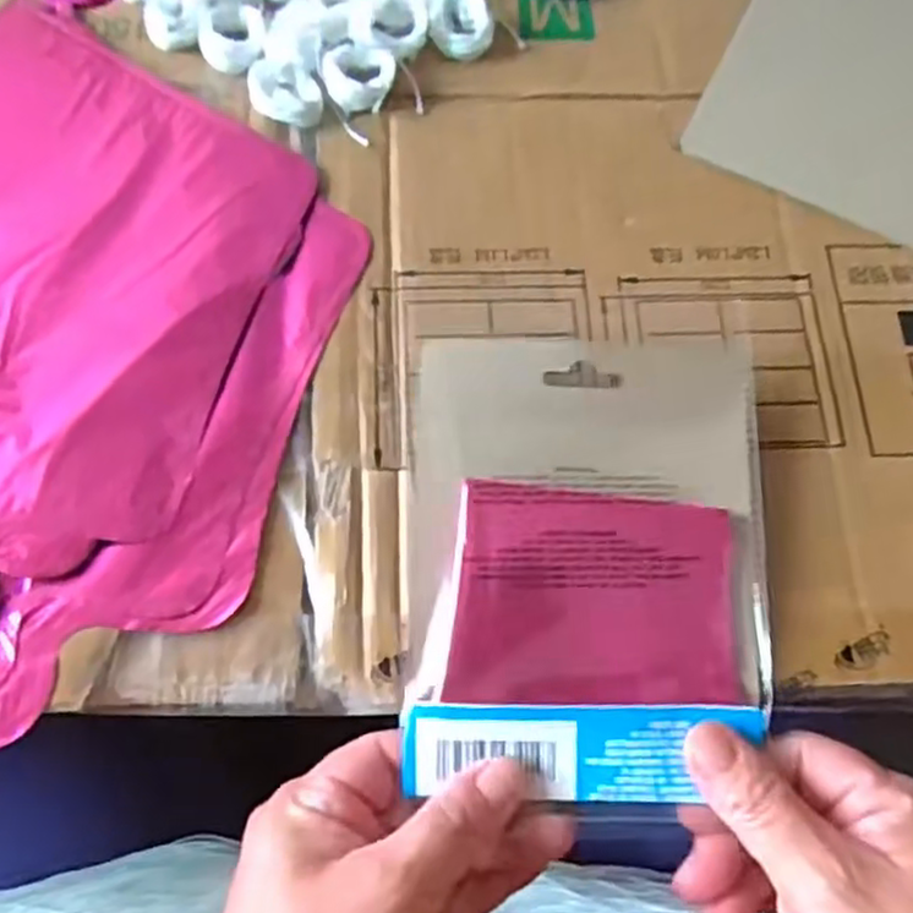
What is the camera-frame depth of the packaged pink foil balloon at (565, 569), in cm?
28.5
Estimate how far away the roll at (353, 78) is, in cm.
35.3
